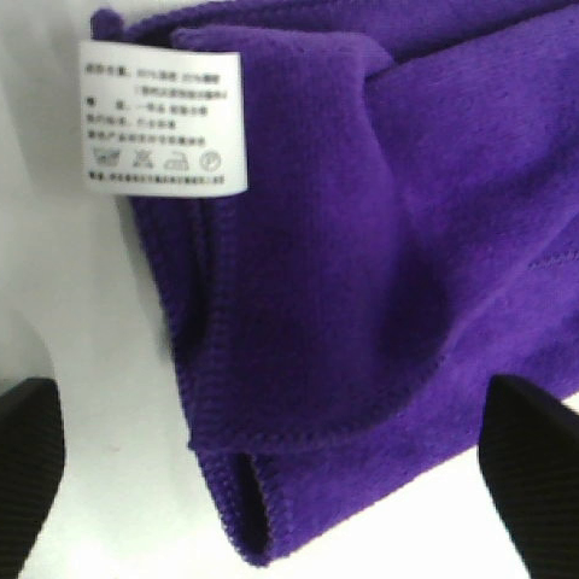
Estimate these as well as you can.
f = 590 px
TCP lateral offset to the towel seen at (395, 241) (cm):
right: 3
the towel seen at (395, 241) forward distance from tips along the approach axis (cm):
3
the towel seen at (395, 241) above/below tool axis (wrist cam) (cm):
up: 3
